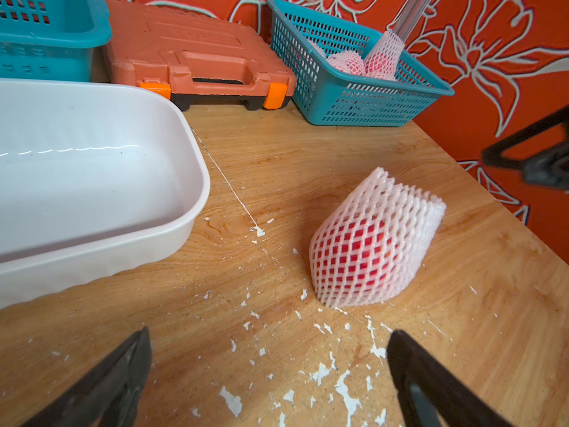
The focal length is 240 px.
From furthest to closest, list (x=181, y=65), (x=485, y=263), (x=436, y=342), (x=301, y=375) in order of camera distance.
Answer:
(x=485, y=263) > (x=181, y=65) > (x=436, y=342) > (x=301, y=375)

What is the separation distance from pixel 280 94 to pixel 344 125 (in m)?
0.14

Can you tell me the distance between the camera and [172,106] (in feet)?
0.73

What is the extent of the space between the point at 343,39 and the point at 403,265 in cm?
55.6

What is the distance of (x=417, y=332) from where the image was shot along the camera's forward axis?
0.861 ft

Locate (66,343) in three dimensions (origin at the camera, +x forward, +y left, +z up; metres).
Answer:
(0.153, 0.145, -0.081)

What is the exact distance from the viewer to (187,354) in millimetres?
175

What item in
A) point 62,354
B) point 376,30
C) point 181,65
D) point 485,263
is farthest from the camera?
point 376,30

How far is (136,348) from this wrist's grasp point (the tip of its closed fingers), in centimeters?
5.0

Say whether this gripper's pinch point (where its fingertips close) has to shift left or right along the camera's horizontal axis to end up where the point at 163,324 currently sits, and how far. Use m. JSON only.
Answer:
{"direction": "left", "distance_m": 0.087}

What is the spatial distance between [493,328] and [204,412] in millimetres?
339

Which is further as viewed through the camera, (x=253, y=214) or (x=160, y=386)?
(x=253, y=214)

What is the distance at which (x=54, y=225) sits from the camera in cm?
18.7

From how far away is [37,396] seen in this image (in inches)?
5.34

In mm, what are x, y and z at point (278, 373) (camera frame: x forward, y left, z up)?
(192, 5, -118)

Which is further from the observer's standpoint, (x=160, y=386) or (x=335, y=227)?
(x=335, y=227)

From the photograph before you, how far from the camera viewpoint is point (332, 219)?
0.22m

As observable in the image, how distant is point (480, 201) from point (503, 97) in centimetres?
25.0

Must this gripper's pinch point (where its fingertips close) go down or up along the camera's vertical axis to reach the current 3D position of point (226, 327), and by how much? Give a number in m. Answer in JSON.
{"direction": "down", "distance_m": 0.039}

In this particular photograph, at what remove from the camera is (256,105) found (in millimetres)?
382

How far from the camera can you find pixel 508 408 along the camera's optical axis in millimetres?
252

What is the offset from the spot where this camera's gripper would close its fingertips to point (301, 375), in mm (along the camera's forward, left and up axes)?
(101, -19, -74)

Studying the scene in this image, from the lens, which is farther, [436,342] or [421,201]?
[436,342]

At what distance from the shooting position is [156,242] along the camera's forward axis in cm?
16.3

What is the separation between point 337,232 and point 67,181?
251 mm

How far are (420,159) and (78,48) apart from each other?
1.832ft

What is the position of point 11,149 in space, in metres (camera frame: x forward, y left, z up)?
(0.199, 0.246, 0.053)
